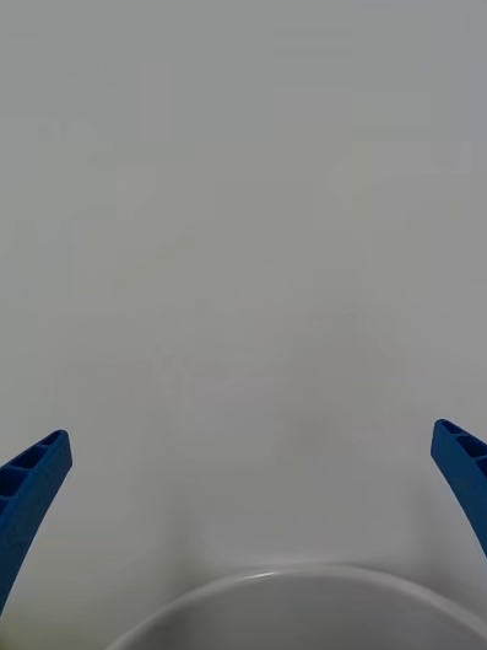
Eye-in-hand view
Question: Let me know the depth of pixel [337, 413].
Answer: About 0.21 meters

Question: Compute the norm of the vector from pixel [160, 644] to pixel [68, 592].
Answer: About 0.06 meters

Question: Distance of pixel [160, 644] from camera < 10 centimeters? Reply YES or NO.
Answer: NO

